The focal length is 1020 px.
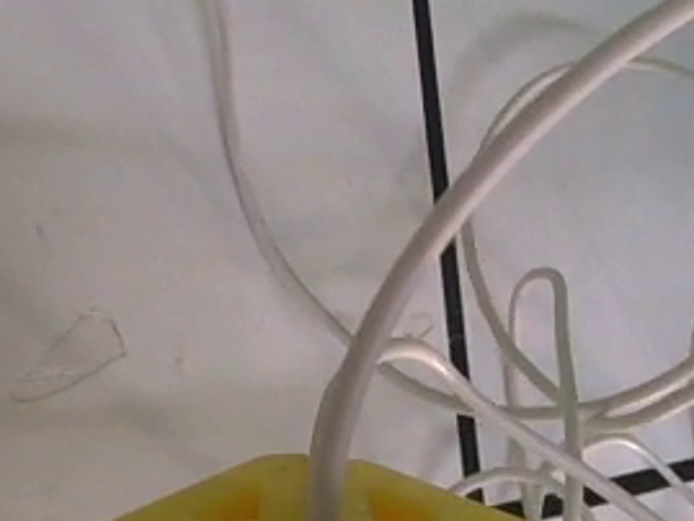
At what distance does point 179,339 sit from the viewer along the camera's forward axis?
0.433 feet

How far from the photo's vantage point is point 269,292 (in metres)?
0.14

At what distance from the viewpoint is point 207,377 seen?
0.13 meters

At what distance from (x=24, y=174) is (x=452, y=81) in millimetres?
78

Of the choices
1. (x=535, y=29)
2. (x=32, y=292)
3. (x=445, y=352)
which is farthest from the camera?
(x=535, y=29)

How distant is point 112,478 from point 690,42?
0.519ft

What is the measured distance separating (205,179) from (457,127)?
51 millimetres

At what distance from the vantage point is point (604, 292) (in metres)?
0.19

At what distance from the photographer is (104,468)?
0.405ft

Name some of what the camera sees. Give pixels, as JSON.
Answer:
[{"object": "white strand", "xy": [599, 60]}]

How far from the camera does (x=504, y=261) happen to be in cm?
17.4

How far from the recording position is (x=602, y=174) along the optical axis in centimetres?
19.4

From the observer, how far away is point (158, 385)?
0.13m

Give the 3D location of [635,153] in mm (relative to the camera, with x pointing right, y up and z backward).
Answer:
(56, 21, -202)

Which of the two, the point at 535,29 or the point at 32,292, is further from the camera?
the point at 535,29

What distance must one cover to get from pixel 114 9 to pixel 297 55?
0.03 m

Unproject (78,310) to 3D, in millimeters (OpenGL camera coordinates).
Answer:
(-33, -6, -123)

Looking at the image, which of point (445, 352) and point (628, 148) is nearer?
point (445, 352)
